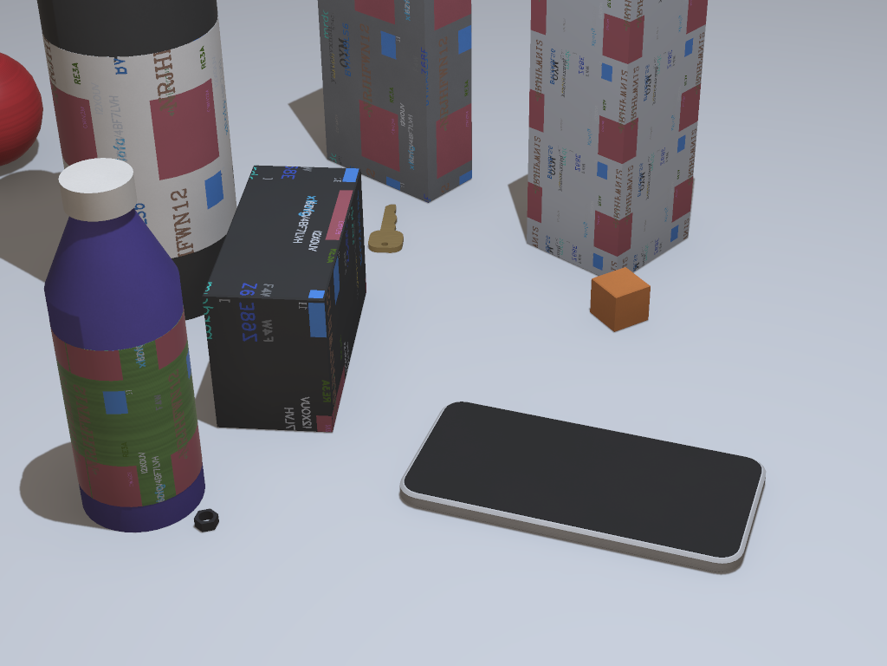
estimated depth of point (440, 480) (centimeters)	74
distance from camera to the block at (619, 299) (centimeters)	84
deeper of point (778, 339) and the bottle at (122, 356)	point (778, 339)
dist point (778, 339) to the nut at (206, 516) (centimeters)	32
the nut at (206, 516) depth estimate (centimeters)	73
measured depth of the box at (287, 299) (centimeters)	74
point (239, 180) observed depth (centimeters)	100
